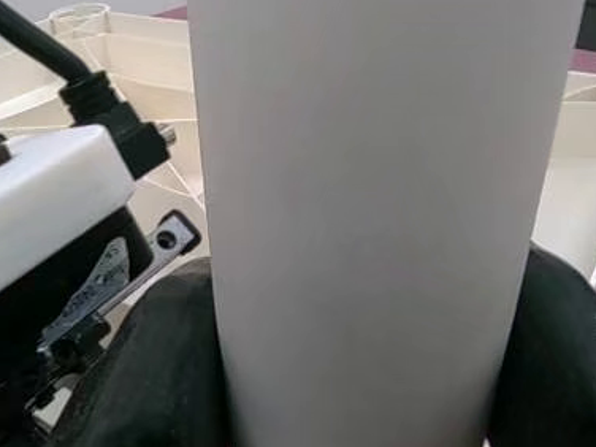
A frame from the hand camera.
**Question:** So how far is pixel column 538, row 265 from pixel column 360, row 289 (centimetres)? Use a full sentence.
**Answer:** As the crow flies, pixel column 538, row 265 to pixel column 360, row 289 is 2.8 cm.

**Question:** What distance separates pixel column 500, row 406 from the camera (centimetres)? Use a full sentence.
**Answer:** Along the camera's viewing axis, pixel column 500, row 406 is 7.6 cm out.

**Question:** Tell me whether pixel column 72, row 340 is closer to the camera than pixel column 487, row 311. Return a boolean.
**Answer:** False

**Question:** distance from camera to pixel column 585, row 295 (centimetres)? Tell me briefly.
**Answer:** Pixel column 585, row 295 is at a depth of 7.2 cm.

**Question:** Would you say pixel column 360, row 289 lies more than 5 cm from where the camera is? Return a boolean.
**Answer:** True

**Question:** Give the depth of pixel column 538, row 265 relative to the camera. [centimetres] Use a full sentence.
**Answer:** From where the picture was taken, pixel column 538, row 265 is about 7.7 cm away.

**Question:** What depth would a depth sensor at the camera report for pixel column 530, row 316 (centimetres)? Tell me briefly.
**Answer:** The depth of pixel column 530, row 316 is 7.1 cm.

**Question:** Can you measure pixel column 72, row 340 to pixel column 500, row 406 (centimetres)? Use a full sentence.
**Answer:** The direct distance between pixel column 72, row 340 and pixel column 500, row 406 works out to 8.7 cm.

